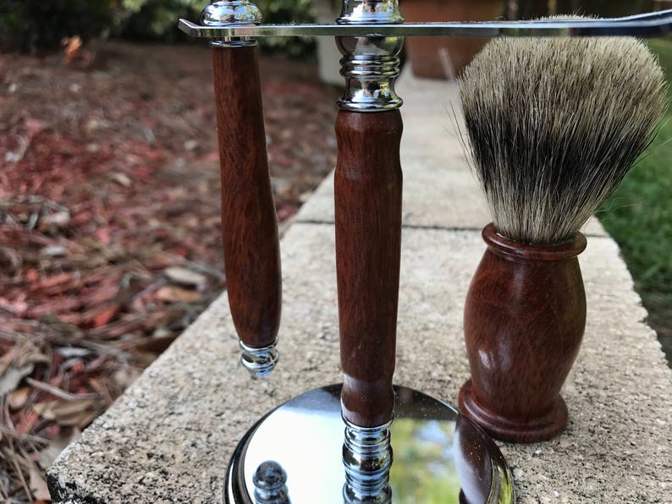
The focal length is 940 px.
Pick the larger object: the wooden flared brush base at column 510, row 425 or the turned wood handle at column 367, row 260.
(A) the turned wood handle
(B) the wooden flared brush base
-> (A) the turned wood handle
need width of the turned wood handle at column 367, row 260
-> 0.6 inches
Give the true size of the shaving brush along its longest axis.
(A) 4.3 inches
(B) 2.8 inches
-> (A) 4.3 inches
